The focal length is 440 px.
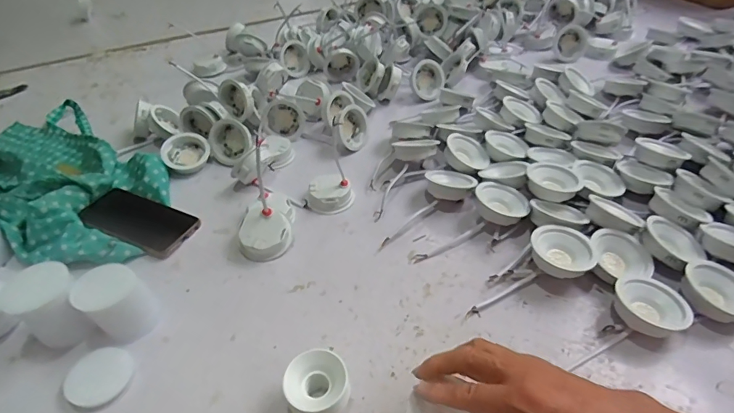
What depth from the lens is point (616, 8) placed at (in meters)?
1.040

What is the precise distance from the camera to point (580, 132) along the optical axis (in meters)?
0.686

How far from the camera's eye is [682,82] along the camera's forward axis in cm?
81.6

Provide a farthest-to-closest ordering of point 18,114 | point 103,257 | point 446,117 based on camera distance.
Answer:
point 18,114
point 446,117
point 103,257

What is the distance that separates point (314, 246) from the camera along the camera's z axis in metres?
0.570

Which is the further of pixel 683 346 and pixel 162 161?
pixel 162 161

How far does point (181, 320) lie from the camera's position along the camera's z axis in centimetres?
49.1

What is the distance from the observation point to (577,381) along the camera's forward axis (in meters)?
0.332

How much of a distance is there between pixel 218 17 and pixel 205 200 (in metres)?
0.806

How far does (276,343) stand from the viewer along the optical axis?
1.541 ft

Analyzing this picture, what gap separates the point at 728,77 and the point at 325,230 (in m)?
0.789

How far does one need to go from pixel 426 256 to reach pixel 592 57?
26.57 inches

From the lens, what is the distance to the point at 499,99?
778 millimetres

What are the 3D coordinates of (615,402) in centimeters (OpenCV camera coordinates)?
(18.0, 14.1, 31.6)

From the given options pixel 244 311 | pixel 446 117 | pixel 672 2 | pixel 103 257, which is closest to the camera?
pixel 244 311

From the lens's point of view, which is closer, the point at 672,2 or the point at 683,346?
the point at 683,346

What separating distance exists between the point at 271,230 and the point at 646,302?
433 mm

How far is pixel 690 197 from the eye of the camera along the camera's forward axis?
0.566 meters

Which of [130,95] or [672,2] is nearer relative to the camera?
[130,95]

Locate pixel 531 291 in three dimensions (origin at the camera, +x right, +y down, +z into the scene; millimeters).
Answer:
(188, 98, 502)

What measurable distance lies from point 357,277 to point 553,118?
42.3 cm

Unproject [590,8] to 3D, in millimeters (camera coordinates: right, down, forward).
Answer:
(517, -458, 1013)

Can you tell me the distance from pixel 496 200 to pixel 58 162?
0.701 m
